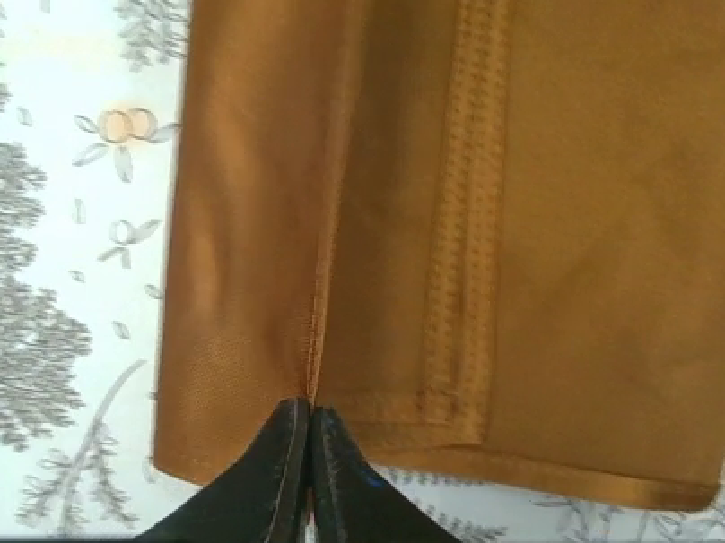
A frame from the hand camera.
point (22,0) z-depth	8.3in
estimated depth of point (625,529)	8.1in
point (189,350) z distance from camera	8.1in
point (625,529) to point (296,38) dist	6.7in
